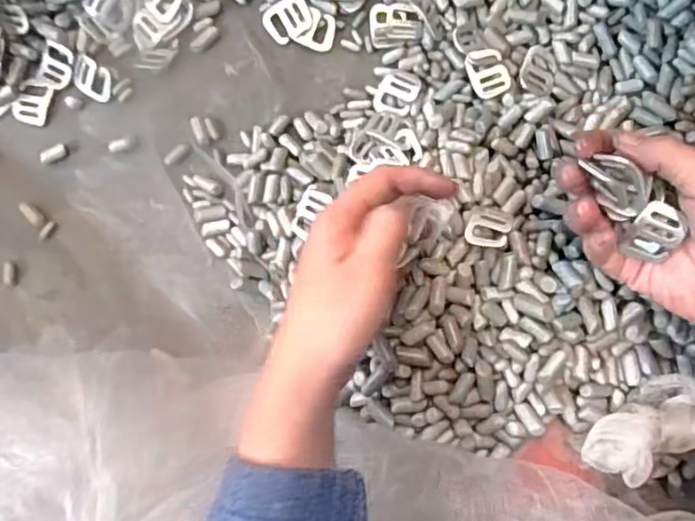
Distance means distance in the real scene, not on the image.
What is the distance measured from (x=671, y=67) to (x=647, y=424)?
0.24 metres

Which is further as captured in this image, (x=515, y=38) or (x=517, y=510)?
(x=515, y=38)

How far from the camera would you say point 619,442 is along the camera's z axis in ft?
1.11

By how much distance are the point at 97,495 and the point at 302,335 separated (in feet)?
0.57

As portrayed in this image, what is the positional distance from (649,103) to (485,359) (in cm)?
20.8

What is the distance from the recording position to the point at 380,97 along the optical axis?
1.385ft

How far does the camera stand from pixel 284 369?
290 mm

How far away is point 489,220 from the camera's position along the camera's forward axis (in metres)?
0.37

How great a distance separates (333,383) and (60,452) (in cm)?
17.8

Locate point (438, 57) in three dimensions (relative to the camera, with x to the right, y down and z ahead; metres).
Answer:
(0.064, -0.142, 0.416)

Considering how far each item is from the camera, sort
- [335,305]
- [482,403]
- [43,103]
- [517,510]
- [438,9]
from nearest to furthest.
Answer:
1. [335,305]
2. [517,510]
3. [482,403]
4. [438,9]
5. [43,103]

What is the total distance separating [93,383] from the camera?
1.258 ft

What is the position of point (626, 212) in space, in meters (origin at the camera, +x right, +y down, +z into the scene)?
(0.144, -0.024, 0.302)

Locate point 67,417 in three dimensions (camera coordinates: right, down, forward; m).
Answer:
(-0.159, 0.089, 0.388)

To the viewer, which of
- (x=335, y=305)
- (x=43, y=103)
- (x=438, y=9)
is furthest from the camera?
(x=43, y=103)

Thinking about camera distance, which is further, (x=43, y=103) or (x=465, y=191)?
(x=43, y=103)

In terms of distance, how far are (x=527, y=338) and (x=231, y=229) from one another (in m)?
0.21

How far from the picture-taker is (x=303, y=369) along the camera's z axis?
286mm

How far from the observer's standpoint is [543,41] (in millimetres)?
409

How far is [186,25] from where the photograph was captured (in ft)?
1.43

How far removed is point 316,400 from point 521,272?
15.1 centimetres

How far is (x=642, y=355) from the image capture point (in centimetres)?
36.8
